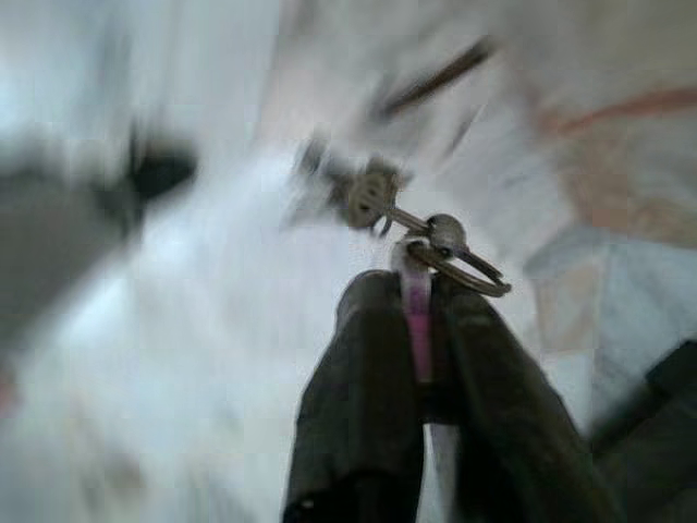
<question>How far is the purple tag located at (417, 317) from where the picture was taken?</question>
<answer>8.1 centimetres</answer>
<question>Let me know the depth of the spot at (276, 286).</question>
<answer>68.2 centimetres</answer>
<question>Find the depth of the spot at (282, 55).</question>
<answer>57.4 centimetres</answer>
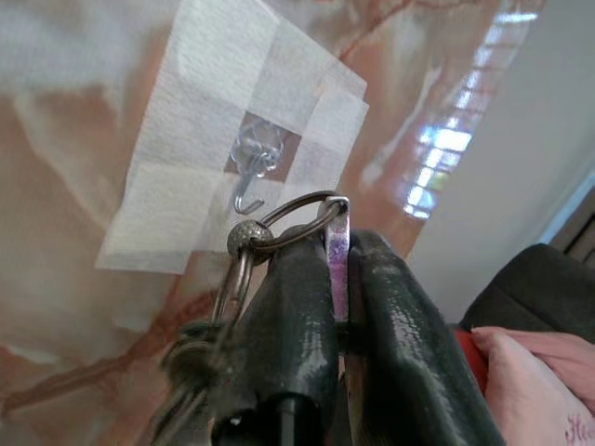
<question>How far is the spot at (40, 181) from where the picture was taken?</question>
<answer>10.8 centimetres</answer>
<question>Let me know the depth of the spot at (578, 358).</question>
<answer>75.7 centimetres</answer>
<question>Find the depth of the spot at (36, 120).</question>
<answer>10.1 centimetres</answer>
